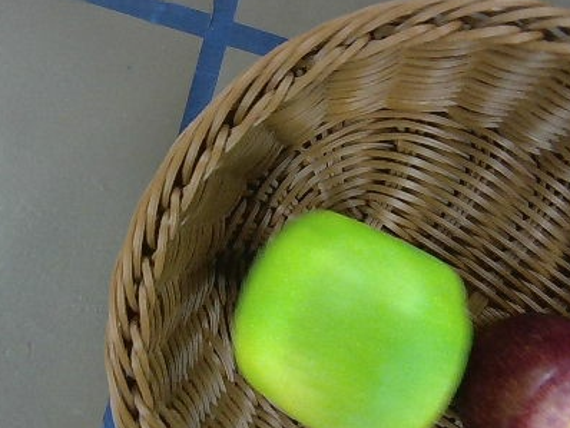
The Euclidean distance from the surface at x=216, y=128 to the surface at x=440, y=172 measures 115mm.
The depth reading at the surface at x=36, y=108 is 275mm.
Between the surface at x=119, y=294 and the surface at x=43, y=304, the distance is 88mm.
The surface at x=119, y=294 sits 225mm from the camera.
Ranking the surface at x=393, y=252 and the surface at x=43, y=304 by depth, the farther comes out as the surface at x=43, y=304.
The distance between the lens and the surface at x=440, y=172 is 291mm.
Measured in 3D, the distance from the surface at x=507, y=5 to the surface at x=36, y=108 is 186mm.
